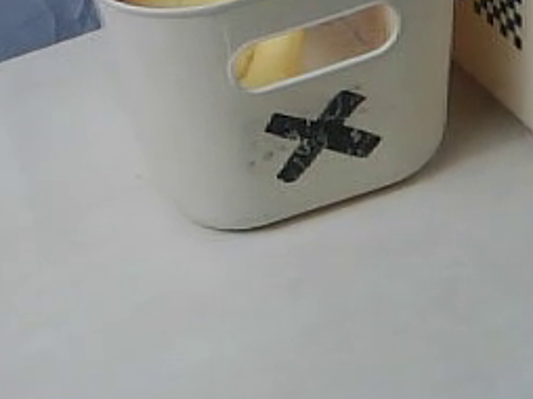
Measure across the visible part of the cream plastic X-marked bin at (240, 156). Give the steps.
Physical span ≈ 16.1 cm
Edges: (103, 27), (450, 27)
Span in pixels = 450 − 103 = 347 px
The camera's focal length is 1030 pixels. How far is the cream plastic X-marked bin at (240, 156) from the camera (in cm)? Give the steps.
Distance = focal length × physical span ÷ span in pixels = 1030 × 16.1 ÷ 347 = 47.8 cm
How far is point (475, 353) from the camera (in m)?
0.463
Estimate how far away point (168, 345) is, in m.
0.501
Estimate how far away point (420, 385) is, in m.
0.456
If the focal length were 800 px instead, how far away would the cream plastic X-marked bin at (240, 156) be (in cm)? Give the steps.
Distance = focal length × physical span ÷ span in pixels = 800 × 16.1 ÷ 347 = 37.1 cm
